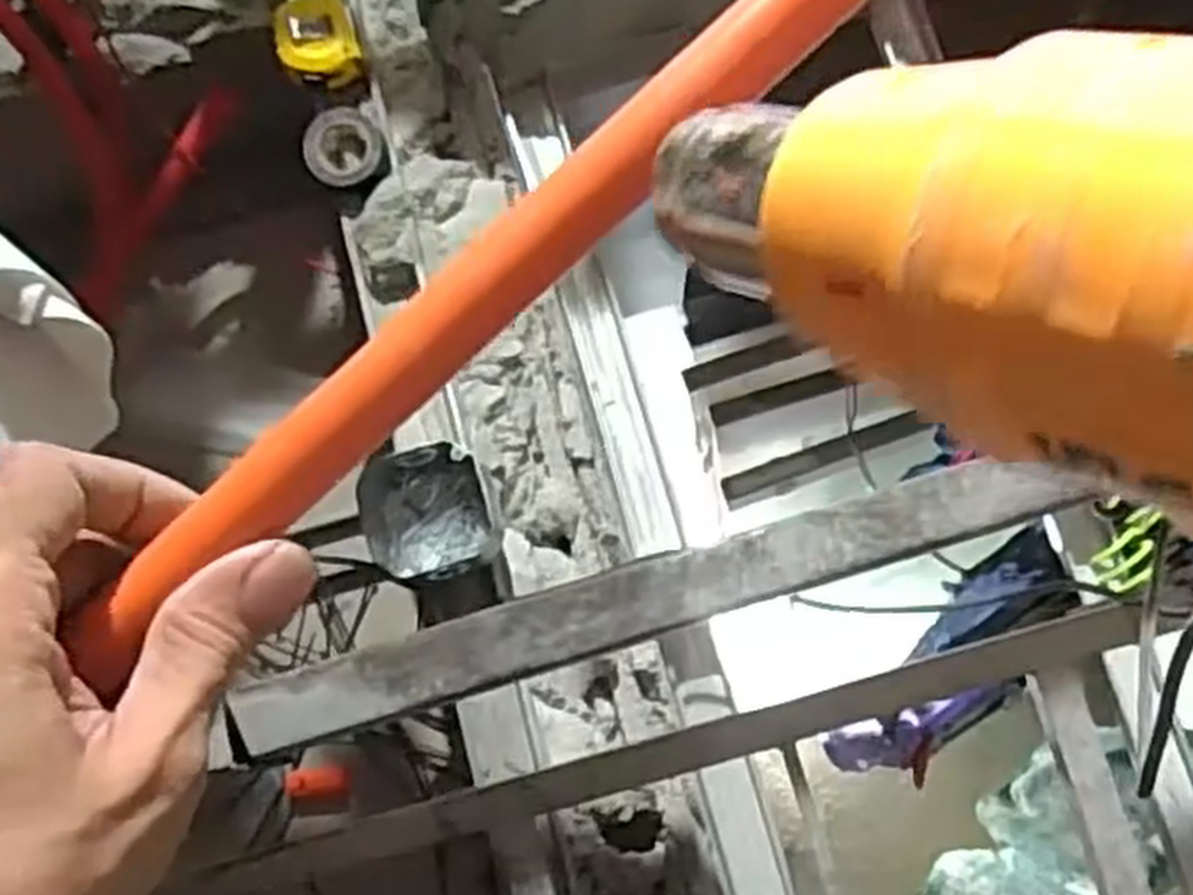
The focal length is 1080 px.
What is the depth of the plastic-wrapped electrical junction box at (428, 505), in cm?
75.3
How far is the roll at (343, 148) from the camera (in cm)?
81.1
